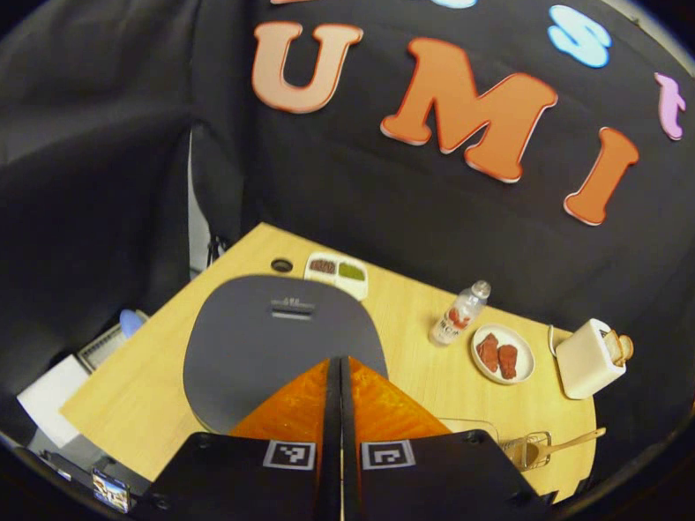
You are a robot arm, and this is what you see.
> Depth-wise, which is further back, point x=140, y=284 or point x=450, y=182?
Point x=140, y=284 is deeper.
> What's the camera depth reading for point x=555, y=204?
52.2 centimetres, roughly.
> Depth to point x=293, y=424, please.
Looks like 8.5 centimetres.
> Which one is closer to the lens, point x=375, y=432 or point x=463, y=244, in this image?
Point x=375, y=432 is closest.
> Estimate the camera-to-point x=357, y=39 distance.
About 47.7 centimetres.
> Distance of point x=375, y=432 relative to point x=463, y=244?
Just about 68.2 centimetres.
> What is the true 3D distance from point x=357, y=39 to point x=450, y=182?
Around 47.0 centimetres.
